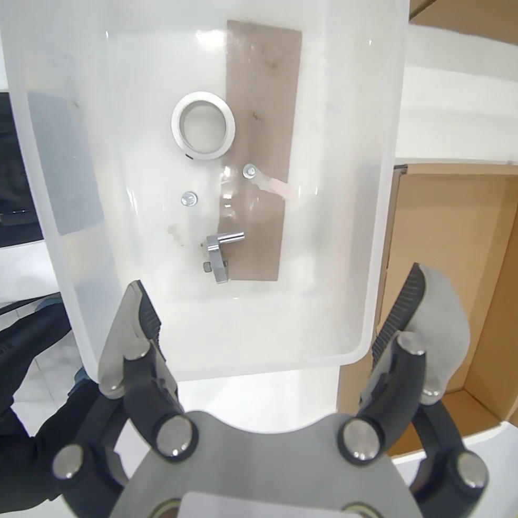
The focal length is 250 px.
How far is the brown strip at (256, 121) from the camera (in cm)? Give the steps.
Real size ≈ 21.6 cm
Opposite edges: (242, 280), (265, 25)
Apparent size = √((265 − 242)² + (280 − 25)²) = 256 px
Depth = focal length × real size / apparent size = 250 × 21.6 / 256 = 21.1 cm
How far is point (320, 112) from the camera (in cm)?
21.8
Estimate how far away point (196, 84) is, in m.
0.196
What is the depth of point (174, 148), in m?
0.209
